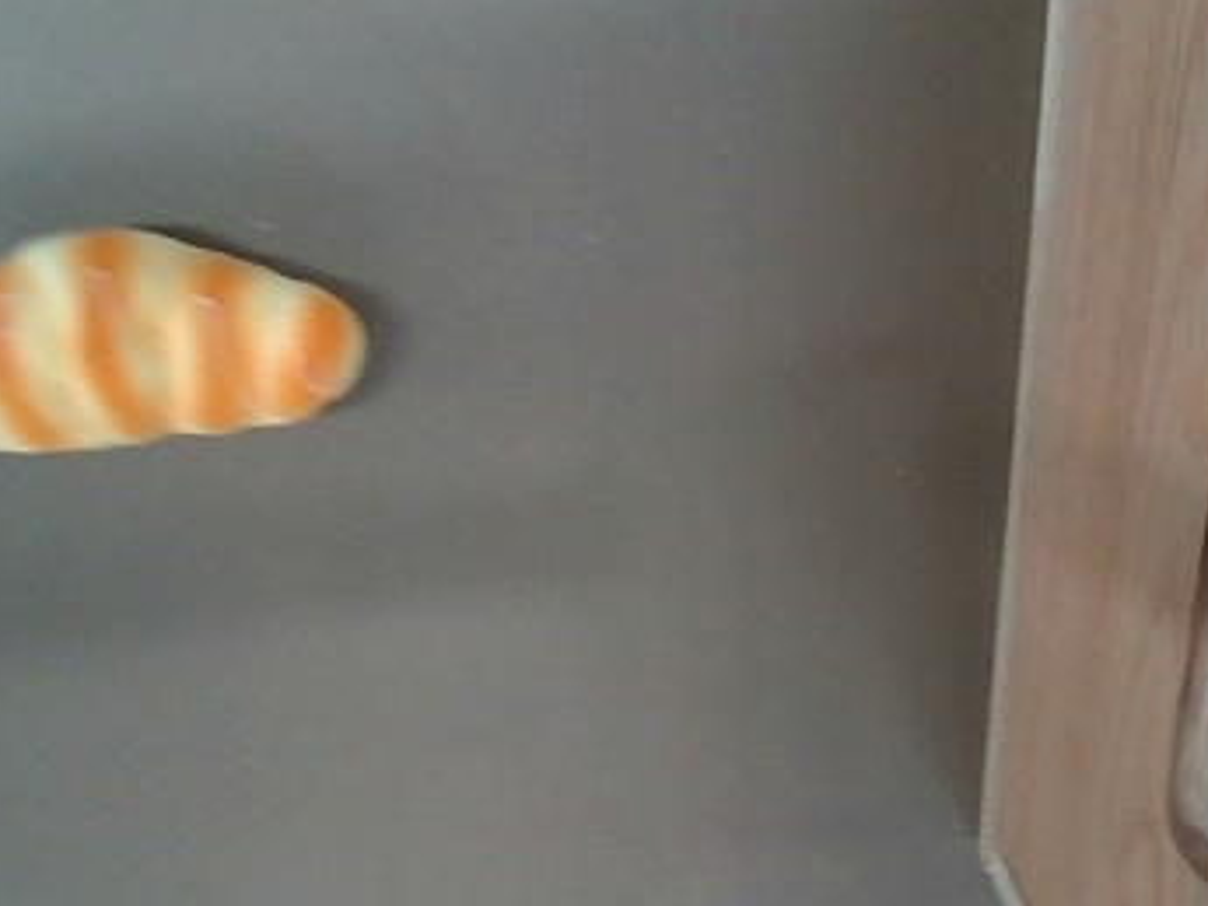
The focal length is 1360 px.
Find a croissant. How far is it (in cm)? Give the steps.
Position in the image: (96, 337)
Endpoints: (97, 233), (120, 442)
Apparent size = sqrt((120 - 97)**2 + (442 - 233)**2) = 210 px
Real size ~ 5.9 cm
Depth = focal length * real size / apparent size = 1360 * 5.9 / 210 = 38.2 cm
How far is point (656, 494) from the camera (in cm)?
44.7
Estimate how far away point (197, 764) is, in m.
0.47
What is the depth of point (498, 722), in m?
0.47
